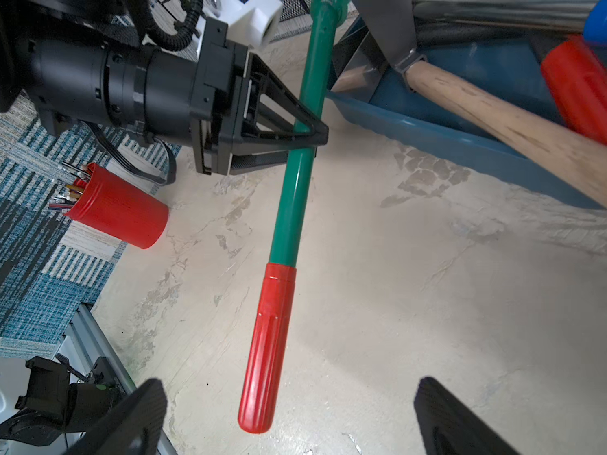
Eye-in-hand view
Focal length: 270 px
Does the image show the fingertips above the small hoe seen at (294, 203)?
no
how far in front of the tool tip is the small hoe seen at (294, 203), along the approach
15.2cm
